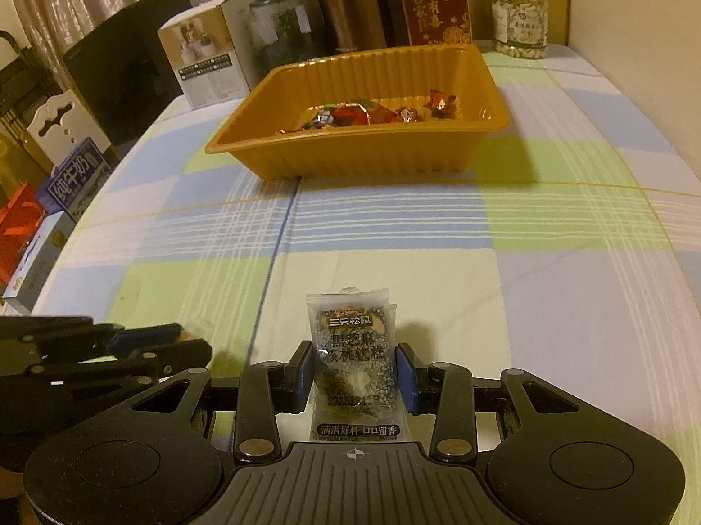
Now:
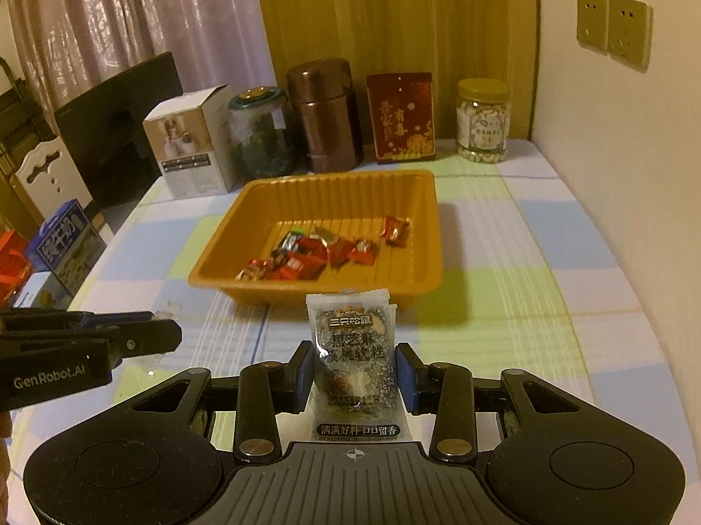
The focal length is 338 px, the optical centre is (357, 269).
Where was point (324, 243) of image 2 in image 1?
[363, 109]
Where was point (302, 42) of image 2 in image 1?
out of view
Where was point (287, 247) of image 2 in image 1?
[320, 121]
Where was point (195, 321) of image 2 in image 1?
[213, 206]
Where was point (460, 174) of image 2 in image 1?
[502, 65]
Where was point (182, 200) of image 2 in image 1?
[202, 109]
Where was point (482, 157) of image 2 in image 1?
[523, 52]
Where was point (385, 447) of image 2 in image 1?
on the gripper
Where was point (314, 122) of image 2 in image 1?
[342, 14]
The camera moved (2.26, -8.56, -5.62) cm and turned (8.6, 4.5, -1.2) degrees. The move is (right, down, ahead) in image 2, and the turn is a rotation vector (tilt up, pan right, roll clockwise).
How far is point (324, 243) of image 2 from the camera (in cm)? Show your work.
Same point in image 1: (363, 109)
Lens distortion: too large to triangulate
Depth ≈ 40.2 cm
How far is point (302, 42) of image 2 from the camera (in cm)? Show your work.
Same point in image 1: out of view, so can't triangulate
Depth ≈ 49.7 cm
